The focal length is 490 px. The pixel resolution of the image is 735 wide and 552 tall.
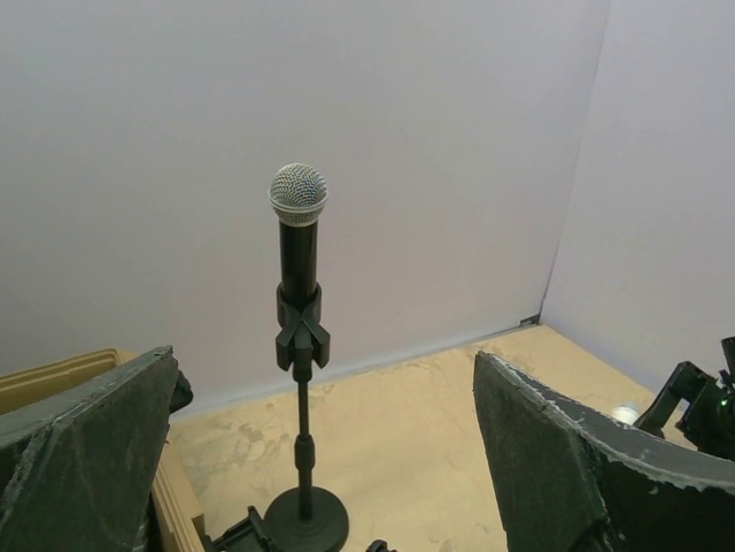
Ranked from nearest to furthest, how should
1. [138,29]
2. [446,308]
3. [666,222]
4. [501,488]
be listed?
[501,488] < [138,29] < [666,222] < [446,308]

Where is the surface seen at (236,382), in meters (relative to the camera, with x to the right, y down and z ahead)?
(-0.230, 0.186, 0.854)

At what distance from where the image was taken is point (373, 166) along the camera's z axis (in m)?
0.80

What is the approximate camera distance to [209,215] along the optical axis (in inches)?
27.96

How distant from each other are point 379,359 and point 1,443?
2.998 ft

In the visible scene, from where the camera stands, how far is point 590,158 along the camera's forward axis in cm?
99.5

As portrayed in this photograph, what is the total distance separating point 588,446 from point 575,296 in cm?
107.9

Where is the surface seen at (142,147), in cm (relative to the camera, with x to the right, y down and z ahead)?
(-29.4, -16.7, 63.4)

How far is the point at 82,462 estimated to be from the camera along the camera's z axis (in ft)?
0.30

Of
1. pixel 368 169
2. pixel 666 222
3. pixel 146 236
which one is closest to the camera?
pixel 146 236

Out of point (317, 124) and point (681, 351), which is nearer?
point (317, 124)

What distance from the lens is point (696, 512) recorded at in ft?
0.18

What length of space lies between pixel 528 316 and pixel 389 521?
65.8 centimetres

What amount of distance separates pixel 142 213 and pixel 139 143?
0.10 meters

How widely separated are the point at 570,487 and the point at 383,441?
725 mm

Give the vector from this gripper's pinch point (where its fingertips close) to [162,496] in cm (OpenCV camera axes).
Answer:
(-18.4, 18.6, 31.5)

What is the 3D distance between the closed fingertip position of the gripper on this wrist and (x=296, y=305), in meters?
0.35

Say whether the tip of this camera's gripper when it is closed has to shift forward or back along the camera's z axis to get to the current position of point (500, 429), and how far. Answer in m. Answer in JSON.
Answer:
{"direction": "back", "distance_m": 0.027}

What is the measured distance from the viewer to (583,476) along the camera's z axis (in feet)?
0.26

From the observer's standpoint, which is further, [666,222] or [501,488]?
[666,222]

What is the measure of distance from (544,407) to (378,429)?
734mm

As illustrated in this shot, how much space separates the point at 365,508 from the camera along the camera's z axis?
65.8 cm

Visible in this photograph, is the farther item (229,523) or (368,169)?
(368,169)

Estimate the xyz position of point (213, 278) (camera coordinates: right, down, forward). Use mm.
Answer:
(-239, 5, 754)

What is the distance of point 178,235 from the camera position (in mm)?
702

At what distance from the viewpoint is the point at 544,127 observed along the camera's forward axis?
935 millimetres

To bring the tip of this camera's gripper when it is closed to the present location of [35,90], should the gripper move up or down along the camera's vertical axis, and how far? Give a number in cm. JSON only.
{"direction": "up", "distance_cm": 24.1}
